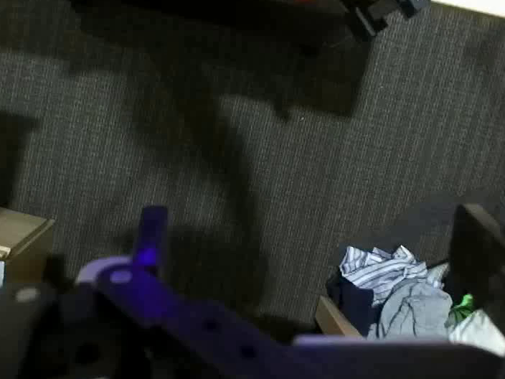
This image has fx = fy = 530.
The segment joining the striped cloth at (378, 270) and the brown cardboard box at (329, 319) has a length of 0.175m.
